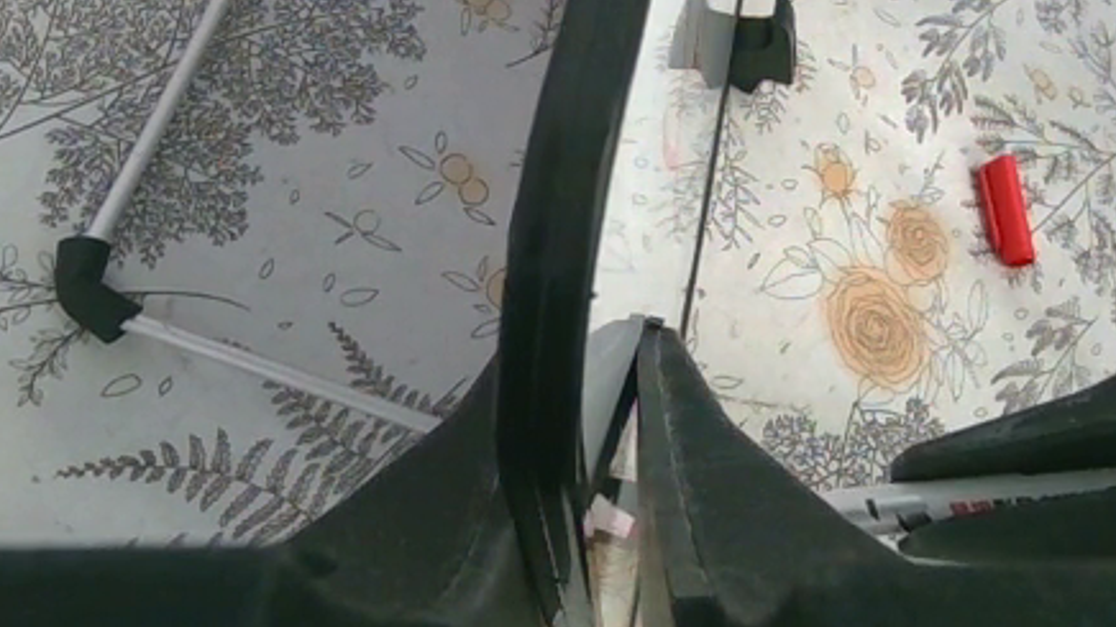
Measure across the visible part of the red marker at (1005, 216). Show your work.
Actual size ~ 4.0 cm
Edge pixels: (995, 160), (1016, 268)
Size in the image = sqrt((1016 - 995)**2 + (268 - 160)**2) = 110 px
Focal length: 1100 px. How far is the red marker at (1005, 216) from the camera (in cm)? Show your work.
Depth = focal length * actual size / size in the image = 1100 * 4.0 / 110 = 40.0 cm
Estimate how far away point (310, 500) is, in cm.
25.2
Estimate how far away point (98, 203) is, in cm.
25.6
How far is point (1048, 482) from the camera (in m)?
0.217
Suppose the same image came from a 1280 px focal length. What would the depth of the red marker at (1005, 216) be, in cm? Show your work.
Depth = focal length * actual size / size in the image = 1280 * 4.0 / 110 = 46.5 cm
